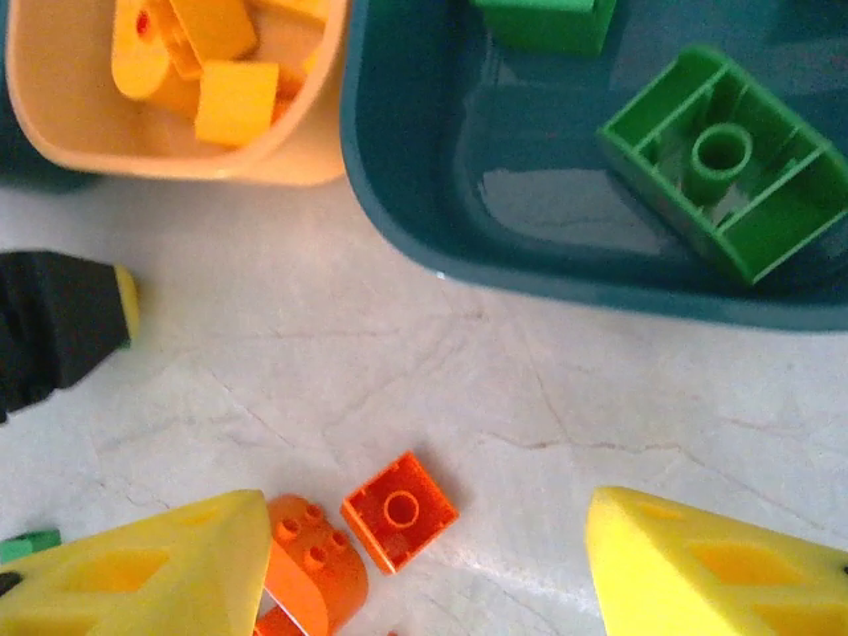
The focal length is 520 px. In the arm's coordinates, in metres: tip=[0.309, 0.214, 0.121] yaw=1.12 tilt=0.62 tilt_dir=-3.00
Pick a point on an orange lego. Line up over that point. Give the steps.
Orange lego: at (399, 510)
Going straight down, the gripper lands at: (534, 425)
Offset right in the image ≈ -0.048 m
Offset up in the image ≈ -0.032 m
Image right, in the arm's axes = (cos(yaw), sin(yaw)) = (cos(1.12), sin(1.12)) = (0.436, 0.900)
Image up, in the arm's axes = (-sin(yaw), cos(yaw)) = (-0.900, 0.436)
Move = offset right × image right + offset up × image up = -0.048 × (0.436, 0.900) + (-0.032) × (-0.900, 0.436) = (0.008, -0.057) m
Target = tip + move = (0.309, 0.214) + (0.008, -0.057) = (0.317, 0.157) m
Distance to move = √(0.008² + (-0.057)²) = 0.058 m
Lined up to begin with (within 0.02 m)? 0.058 ≥ 0.02, so no
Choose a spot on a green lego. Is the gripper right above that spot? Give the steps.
Green lego: at (573, 27)
Going straight down, the gripper lands at: (534, 425)
Offset right in the image ≈ 0.021 m
Offset up in the image ≈ 0.133 m
Image right, in the arm's axes = (cos(yaw), sin(yaw)) = (cos(1.12), sin(1.12)) = (0.436, 0.900)
Image up, in the arm's axes = (-sin(yaw), cos(yaw)) = (-0.900, 0.436)
Move = offset right × image right + offset up × image up = 0.021 × (0.436, 0.900) + 0.133 × (-0.900, 0.436) = (-0.111, 0.077) m
Target = tip + move = (0.309, 0.214) + (-0.111, 0.077) = (0.198, 0.291) m
Distance to move = √((-0.111)² + 0.077²) = 0.135 m
Lined up (within 0.02 m)? 0.135 ≥ 0.02, so no
